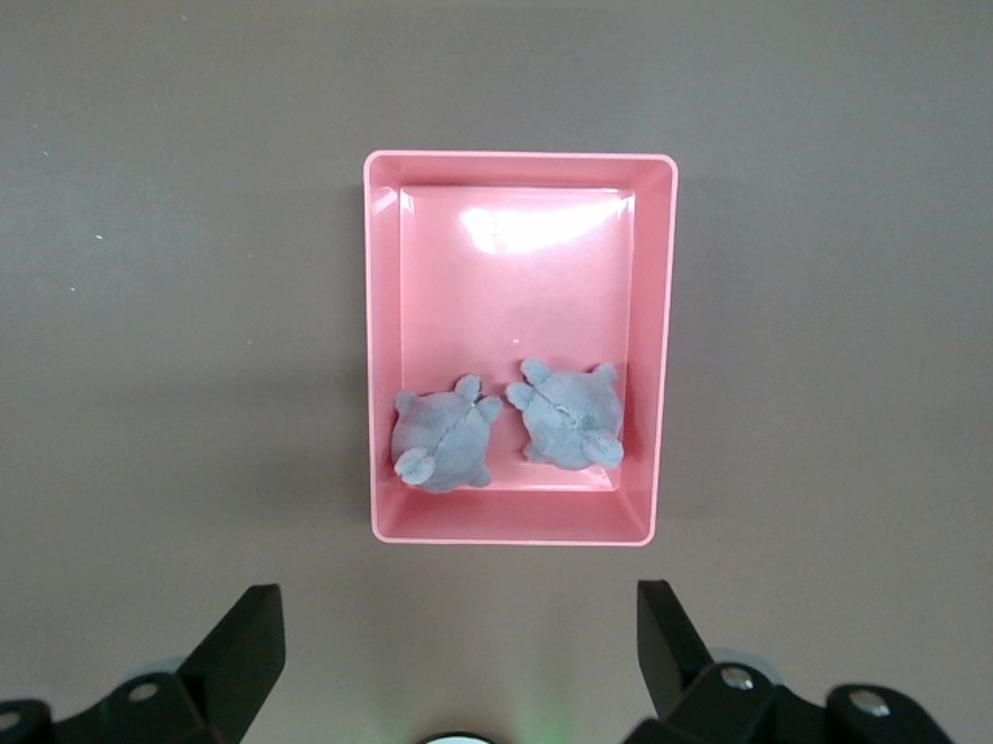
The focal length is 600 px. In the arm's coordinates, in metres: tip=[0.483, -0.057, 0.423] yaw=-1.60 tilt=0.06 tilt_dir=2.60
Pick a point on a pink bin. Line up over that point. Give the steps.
Pink bin: pixel (522, 349)
Where the gripper would land: (497, 362)
Offset right in the image ≈ 0.024 m
Offset up in the image ≈ 0.013 m
Image right, in the arm's axes = (cos(yaw), sin(yaw)) = (cos(-1.60), sin(-1.60)) = (-0.029, -1.000)
Image up, in the arm's axes = (-sin(yaw), cos(yaw)) = (1.000, -0.029)
Move = offset right · image right + offset up · image up = 0.024 · (-0.029, -1.000) + 0.013 · (1.000, -0.029) = (0.012, -0.024) m
Goal = tip + move = (0.483, -0.057) + (0.012, -0.024) = (0.495, -0.081) m
Length of the move = √(0.012² + (-0.024)²) = 0.027 m
Lined up before the move (within 0.02 m)? 0.027 ≥ 0.02, so no
